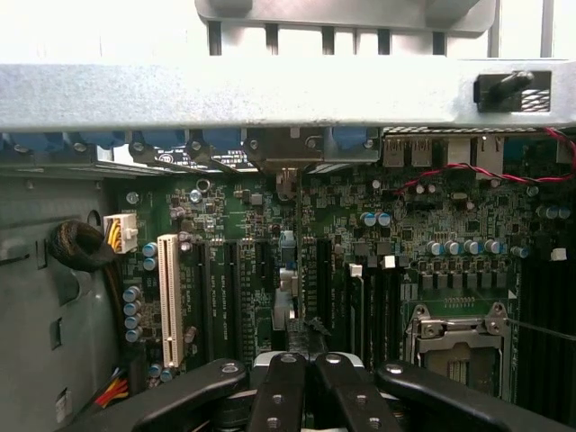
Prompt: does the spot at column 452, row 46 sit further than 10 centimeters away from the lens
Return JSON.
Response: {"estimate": true}

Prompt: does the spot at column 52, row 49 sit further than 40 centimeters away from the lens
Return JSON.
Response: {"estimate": false}

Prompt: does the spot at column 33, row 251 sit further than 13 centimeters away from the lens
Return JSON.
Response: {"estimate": true}

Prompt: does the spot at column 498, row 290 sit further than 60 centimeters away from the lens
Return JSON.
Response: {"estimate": false}

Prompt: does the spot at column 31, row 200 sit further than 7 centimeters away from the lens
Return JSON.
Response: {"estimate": true}

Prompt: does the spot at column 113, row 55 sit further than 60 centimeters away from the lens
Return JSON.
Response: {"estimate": false}

